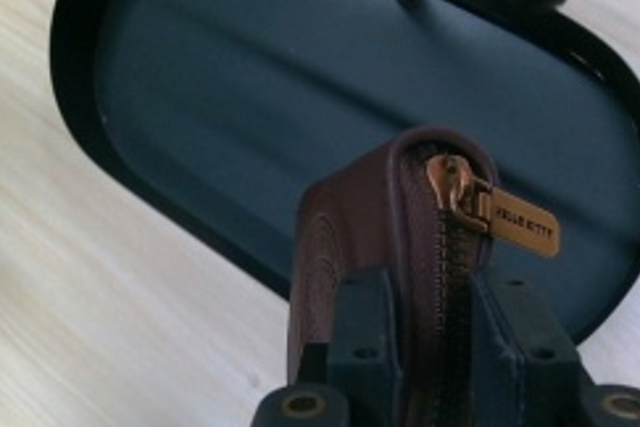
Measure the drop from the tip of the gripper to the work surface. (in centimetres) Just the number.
14.0
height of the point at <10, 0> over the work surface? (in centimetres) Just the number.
0.0
